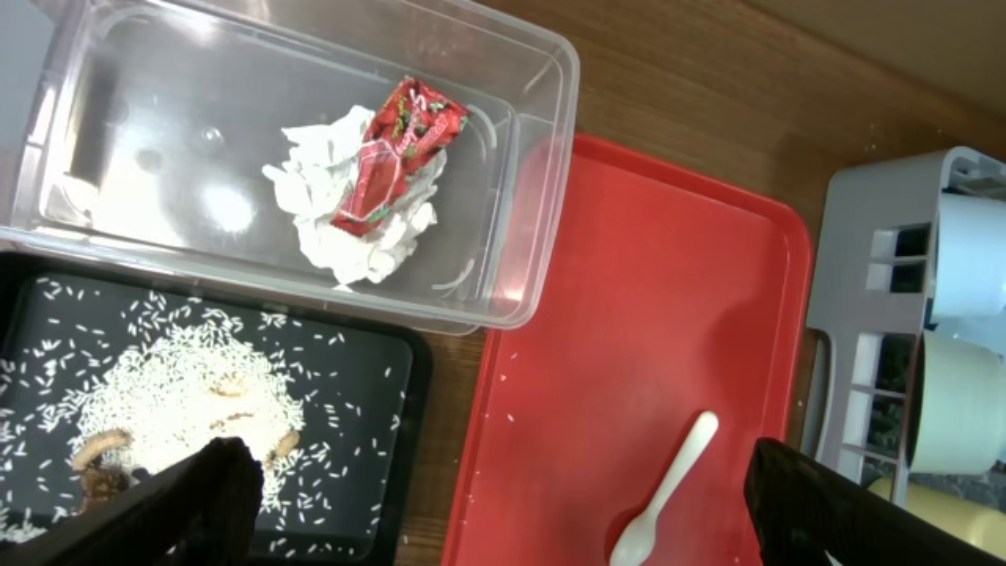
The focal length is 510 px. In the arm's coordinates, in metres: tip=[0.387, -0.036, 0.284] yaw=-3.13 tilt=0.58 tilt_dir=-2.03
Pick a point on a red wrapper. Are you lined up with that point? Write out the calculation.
Red wrapper: at (417, 124)
Going straight down, the gripper lands at: (386, 351)
Gap right in the image ≈ 0.015 m
Gap up in the image ≈ 0.162 m
Image right, in the arm's axes = (cos(yaw), sin(yaw)) = (cos(-3.13), sin(-3.13)) = (-1.000, -0.012)
Image up, in the arm's axes = (-sin(yaw), cos(yaw)) = (0.012, -1.000)
Move = gap right · image right + gap up · image up = 0.015 · (-1.000, -0.012) + 0.162 · (0.012, -1.000) = (-0.013, -0.162) m
Goal = tip + move = (0.387, -0.036) + (-0.013, -0.162) = (0.374, -0.198) m
Length of the move = √((-0.013)² + (-0.162)²) = 0.163 m
Lined up (within 0.02 m)? 0.163 ≥ 0.02, so no
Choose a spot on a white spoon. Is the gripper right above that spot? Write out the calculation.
White spoon: at (637, 541)
Going straight down, the gripper lands at: (386, 351)
Gap right in the image ≈ 0.207 m
Gap up in the image ≈ -0.159 m
Image right, in the arm's axes = (cos(yaw), sin(yaw)) = (cos(-3.13), sin(-3.13)) = (-1.000, -0.012)
Image up, in the arm's axes = (-sin(yaw), cos(yaw)) = (0.012, -1.000)
Move = gap right · image right + gap up · image up = 0.207 · (-1.000, -0.012) + (-0.159) · (0.012, -1.000) = (-0.209, 0.157) m
Goal = tip + move = (0.387, -0.036) + (-0.209, 0.157) = (0.178, 0.121) m
Length of the move = √((-0.209)² + 0.157²) = 0.261 m
Lined up (within 0.02 m)? 0.261 ≥ 0.02, so no
